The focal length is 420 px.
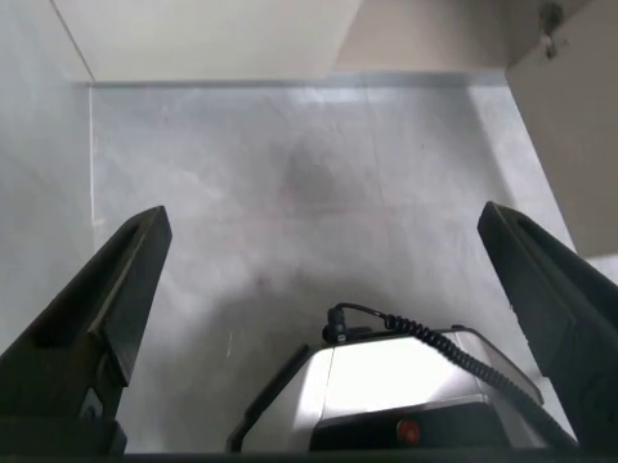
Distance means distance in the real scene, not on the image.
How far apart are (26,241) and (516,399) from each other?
25.52 inches

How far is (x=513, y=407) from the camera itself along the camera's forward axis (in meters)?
0.560

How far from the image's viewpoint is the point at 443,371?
558 millimetres

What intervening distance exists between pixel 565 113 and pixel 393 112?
32.5 centimetres

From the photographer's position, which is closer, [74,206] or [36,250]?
[36,250]

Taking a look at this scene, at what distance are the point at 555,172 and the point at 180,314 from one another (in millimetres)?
738

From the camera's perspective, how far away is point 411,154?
0.912m

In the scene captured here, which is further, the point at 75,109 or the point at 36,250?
the point at 75,109

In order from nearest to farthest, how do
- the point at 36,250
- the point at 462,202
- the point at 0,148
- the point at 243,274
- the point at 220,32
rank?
the point at 0,148 → the point at 36,250 → the point at 220,32 → the point at 243,274 → the point at 462,202

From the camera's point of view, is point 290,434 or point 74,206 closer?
point 290,434

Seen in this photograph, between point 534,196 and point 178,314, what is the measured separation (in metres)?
0.808

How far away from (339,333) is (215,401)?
29.7 centimetres

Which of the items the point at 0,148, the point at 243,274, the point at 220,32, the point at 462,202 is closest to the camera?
the point at 0,148

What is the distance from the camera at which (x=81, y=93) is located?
72.1 cm

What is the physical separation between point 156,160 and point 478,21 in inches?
27.63

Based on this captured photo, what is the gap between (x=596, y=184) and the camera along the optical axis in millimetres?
727

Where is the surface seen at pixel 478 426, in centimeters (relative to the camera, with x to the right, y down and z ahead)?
(22.1, 25.5, 55.0)

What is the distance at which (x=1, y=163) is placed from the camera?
43.6 cm

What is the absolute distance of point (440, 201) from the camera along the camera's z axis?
903 mm

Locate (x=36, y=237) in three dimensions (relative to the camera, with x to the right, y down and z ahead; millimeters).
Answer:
(-338, 7, 508)

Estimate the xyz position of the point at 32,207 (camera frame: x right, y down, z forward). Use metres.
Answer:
(-0.339, -0.029, 0.503)

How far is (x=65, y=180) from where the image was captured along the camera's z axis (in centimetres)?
62.2

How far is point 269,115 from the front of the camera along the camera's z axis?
857 mm
